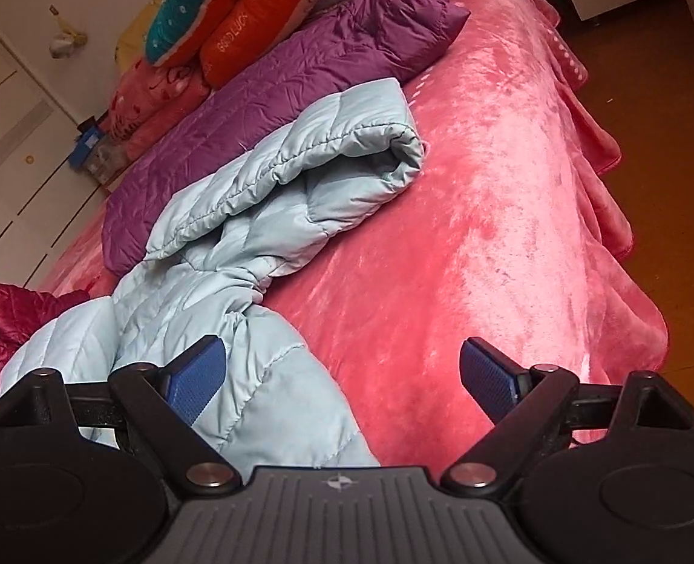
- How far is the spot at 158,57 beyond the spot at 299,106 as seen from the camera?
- My estimate is 91.2 cm.
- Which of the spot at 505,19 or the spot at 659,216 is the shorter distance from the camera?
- The spot at 505,19 is the nearer one.
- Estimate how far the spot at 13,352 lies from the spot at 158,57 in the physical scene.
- Close to 123.7 cm.
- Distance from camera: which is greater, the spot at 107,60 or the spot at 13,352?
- The spot at 107,60, I'd say.
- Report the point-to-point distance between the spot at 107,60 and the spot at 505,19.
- 238.3 cm or so.
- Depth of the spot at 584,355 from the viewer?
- Approximately 22.3 cm.
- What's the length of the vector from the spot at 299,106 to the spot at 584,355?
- ~33.1 cm
